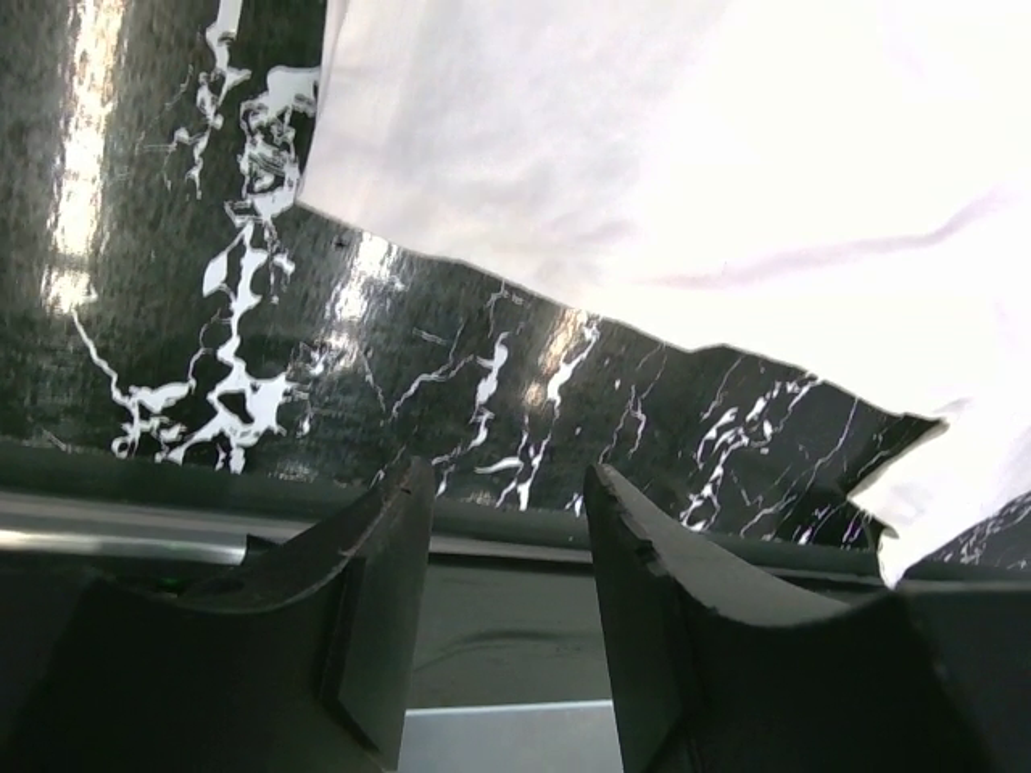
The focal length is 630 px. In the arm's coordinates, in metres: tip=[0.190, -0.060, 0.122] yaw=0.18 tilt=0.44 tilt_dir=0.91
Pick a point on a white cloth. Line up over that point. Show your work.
White cloth: at (790, 181)
Going straight down, the gripper lands at: (412, 287)
Error right in the picture: about 0.157 m
Error up in the picture: about 0.032 m
Picture right, in the arm's axes = (cos(yaw), sin(yaw)) = (cos(0.18), sin(0.18)) = (0.984, 0.179)
Picture up, in the arm's axes = (-sin(yaw), cos(yaw)) = (-0.179, 0.984)
Move = error right * picture right + error up * picture up = 0.157 * (0.984, 0.179) + 0.032 * (-0.179, 0.984) = (0.149, 0.060) m
Target = tip + move = (0.190, -0.060) + (0.149, 0.060) = (0.339, 0.000) m
Length of the move = sqrt(0.149^2 + 0.060^2) = 0.161 m
Lined up before the move (within 0.02 m)? 0.161 >= 0.02, so no
